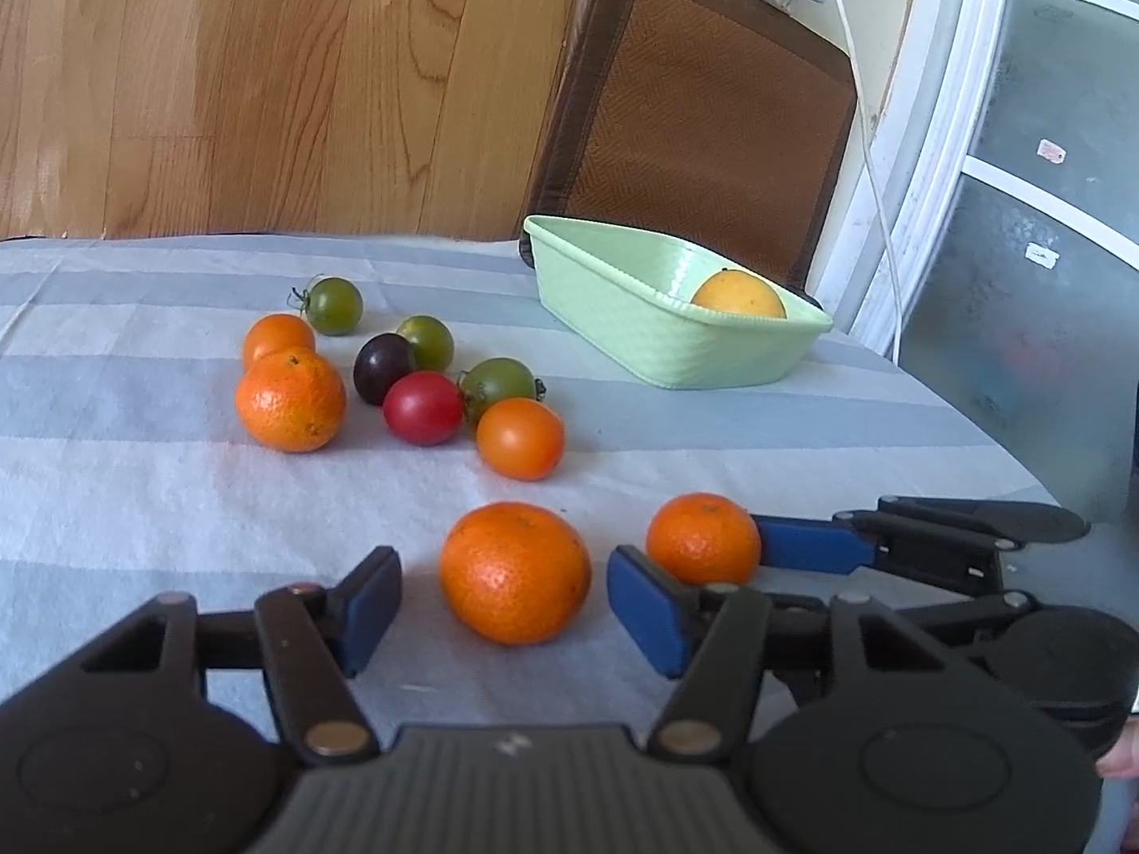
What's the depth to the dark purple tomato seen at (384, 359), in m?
The depth is 0.233 m.
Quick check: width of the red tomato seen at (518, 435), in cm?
About 3.2 cm, judging by the image.
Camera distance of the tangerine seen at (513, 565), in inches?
5.7 in.
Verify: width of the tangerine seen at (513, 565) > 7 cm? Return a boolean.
False
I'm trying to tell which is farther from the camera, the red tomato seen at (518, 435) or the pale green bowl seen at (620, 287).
I think the pale green bowl.
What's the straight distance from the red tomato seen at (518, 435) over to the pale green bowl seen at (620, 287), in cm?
13.2 cm
